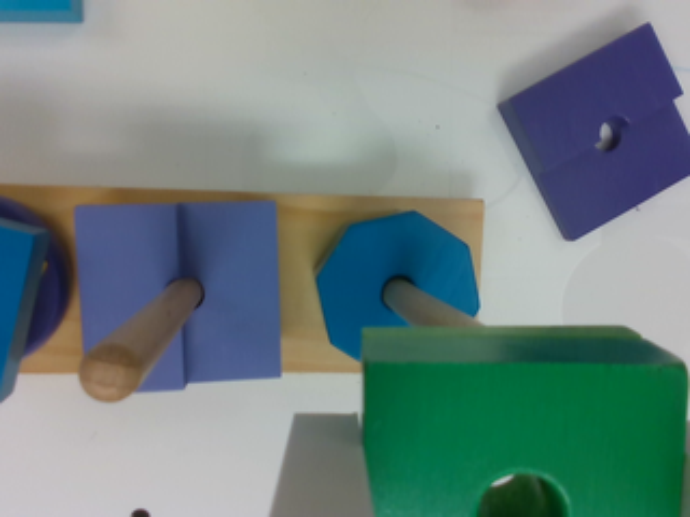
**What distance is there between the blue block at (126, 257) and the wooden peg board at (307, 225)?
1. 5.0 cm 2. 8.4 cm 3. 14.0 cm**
2

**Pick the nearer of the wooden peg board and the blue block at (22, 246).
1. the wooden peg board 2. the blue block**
2

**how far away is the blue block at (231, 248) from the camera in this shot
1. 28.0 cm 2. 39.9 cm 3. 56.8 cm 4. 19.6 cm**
1

